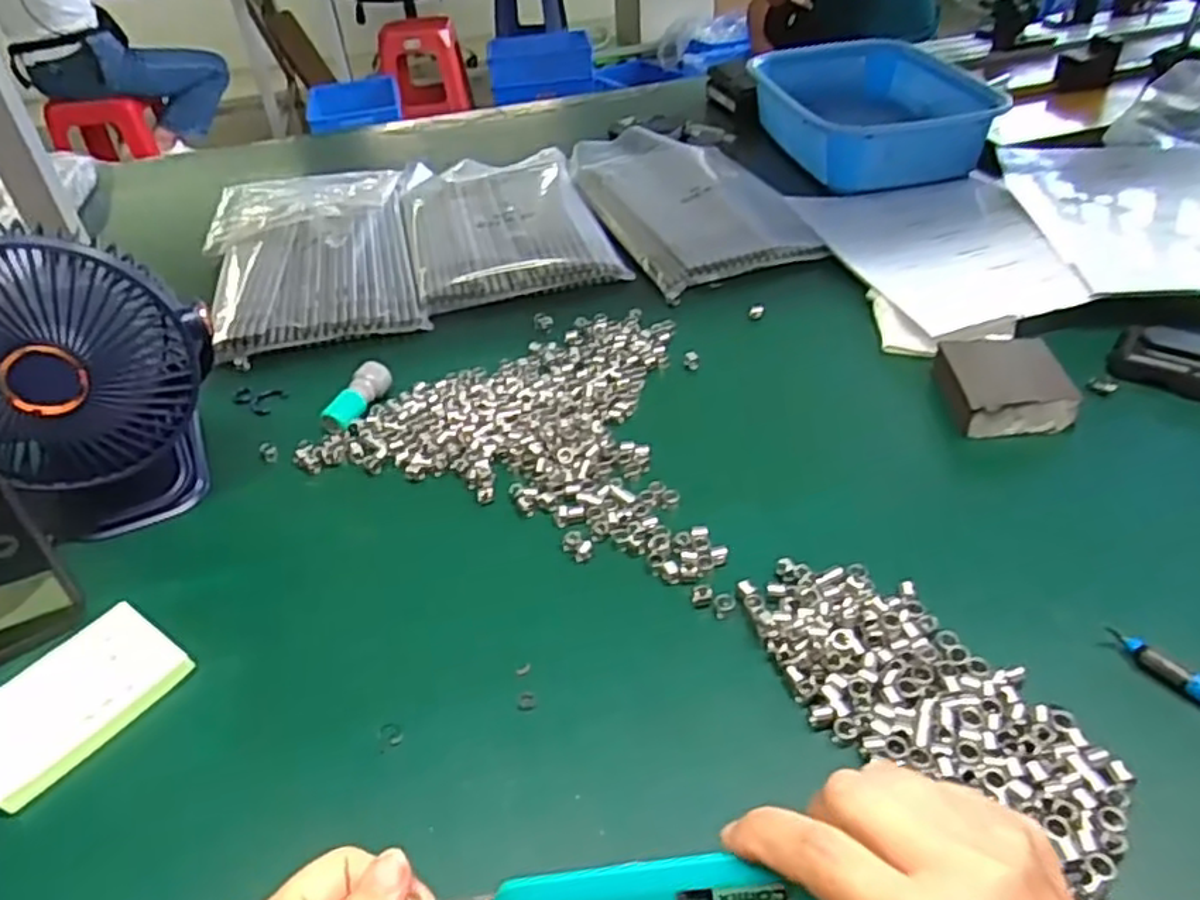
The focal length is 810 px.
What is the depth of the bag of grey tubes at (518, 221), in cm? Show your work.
Opposite edges: (413, 272), (608, 237)
True size ≈ 19.8 cm
Size in the image = √((608 - 413)² + (272 - 237)²) = 198 px
Distance = focal length · true size / size in the image = 810 · 19.8 / 198 = 81.0 cm
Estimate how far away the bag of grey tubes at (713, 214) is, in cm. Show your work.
Opposite edges: (573, 149), (827, 255)
True size ≈ 27.9 cm
Size in the image = √((827 - 573)² + (255 - 149)²) = 275 px
Distance = focal length · true size / size in the image = 810 · 27.9 / 275 = 82.2 cm
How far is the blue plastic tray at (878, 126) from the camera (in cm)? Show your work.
Opposite edges: (763, 129), (1010, 97)
True size ≈ 28.0 cm
Size in the image = √((1010 - 763)² + (129 - 97)²) = 249 px
Distance = focal length · true size / size in the image = 810 · 28.0 / 249 = 91.1 cm
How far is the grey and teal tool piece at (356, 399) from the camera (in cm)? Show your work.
Opposite edges: (383, 363), (330, 429)
True size ≈ 6.0 cm
Size in the image = √((383 - 330)² + (429 - 363)²) = 85 px
Distance = focal length · true size / size in the image = 810 · 6.0 / 85 = 57.2 cm
